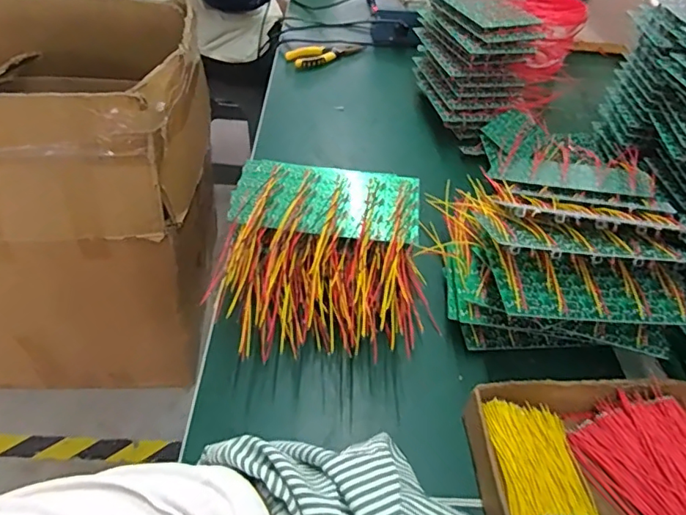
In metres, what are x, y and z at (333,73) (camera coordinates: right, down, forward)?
(-0.016, -0.337, 0.919)

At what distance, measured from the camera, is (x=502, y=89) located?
760 millimetres

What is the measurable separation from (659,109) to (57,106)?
0.829 meters

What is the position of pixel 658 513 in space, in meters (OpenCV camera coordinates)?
(0.240, 0.192, 0.432)

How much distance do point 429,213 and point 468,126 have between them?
0.191 meters

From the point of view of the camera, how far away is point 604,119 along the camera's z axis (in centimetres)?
77.0

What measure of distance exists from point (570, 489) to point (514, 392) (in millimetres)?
78

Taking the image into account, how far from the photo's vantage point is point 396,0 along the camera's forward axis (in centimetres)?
100.0

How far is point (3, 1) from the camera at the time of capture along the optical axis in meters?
1.036

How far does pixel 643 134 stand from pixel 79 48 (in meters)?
1.158

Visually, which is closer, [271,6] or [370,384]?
[370,384]

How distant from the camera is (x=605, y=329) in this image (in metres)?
0.492

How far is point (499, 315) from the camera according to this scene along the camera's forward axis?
0.511m

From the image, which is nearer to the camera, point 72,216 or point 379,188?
point 379,188

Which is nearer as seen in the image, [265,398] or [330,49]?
[265,398]

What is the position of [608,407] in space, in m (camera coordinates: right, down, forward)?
(0.230, 0.127, 0.479)

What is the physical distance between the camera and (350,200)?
541mm

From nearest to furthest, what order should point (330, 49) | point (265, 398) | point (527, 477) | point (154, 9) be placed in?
point (527, 477), point (265, 398), point (330, 49), point (154, 9)

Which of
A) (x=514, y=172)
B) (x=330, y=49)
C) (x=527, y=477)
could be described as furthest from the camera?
(x=330, y=49)

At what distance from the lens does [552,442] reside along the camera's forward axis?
0.470m

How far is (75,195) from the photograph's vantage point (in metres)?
0.842

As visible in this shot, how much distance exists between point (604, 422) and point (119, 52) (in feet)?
3.920

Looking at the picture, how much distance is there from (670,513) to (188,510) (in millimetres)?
386
